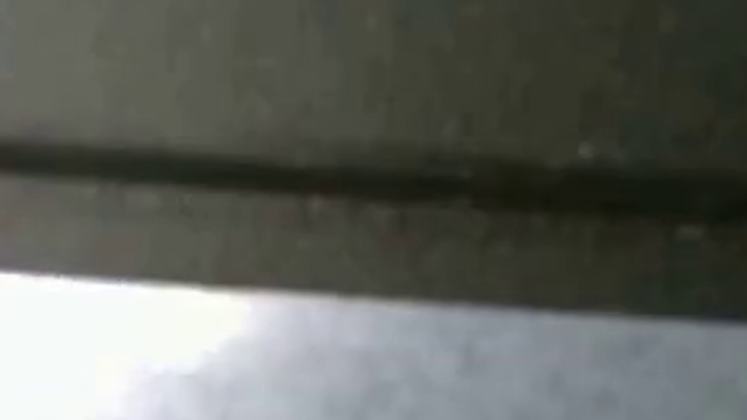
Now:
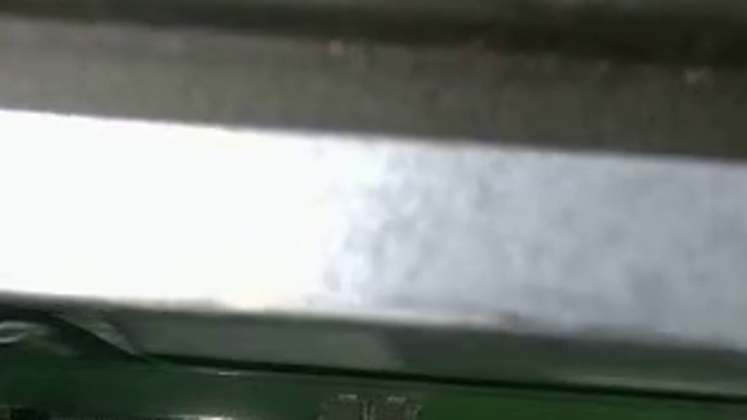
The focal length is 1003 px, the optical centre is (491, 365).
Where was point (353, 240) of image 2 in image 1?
[333, 407]
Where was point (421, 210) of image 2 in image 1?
[403, 375]
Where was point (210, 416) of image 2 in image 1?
out of view
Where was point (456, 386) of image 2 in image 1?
hidden
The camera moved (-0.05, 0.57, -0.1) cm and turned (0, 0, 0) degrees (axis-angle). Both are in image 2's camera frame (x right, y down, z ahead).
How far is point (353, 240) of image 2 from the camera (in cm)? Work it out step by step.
Same point in image 1: (333, 407)
Lens distortion: small
Without the rotation = (333, 407) rotated by (0, 0, 0) degrees = (333, 407)
Parallax in y = 407 - 240 = 167 px
Pixels from centre = 407 - 365 = 42 px
Depth = (focal length * move down - pixels from centre * move ahead) / parallax = (1003 * 0.57 - 42 * (-0.1)) / 167 = (571.71 - (-4.2)) / 167 = 575.91 / 167 = 3.4 cm
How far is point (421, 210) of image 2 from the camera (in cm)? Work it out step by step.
Same point in image 1: (403, 375)
Lens distortion: small
Without the rotation = (403, 375) rotated by (0, 0, 0) degrees = (403, 375)
Parallax in y = 375 - 210 = 165 px
Pixels from centre = 375 - 365 = 10 px
Depth = (focal length * move down - pixels from centre * move ahead) / parallax = (1003 * 0.57 - 10 * (-0.1)) / 165 = (571.71 - (-1)) / 165 = 572.71 / 165 = 3.5 cm
